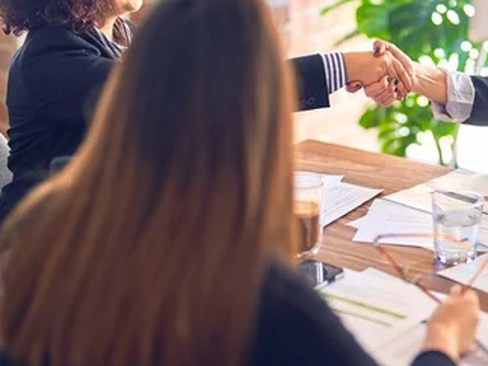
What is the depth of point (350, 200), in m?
2.033
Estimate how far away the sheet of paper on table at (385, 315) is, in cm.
157.5
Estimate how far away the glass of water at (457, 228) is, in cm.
175.9
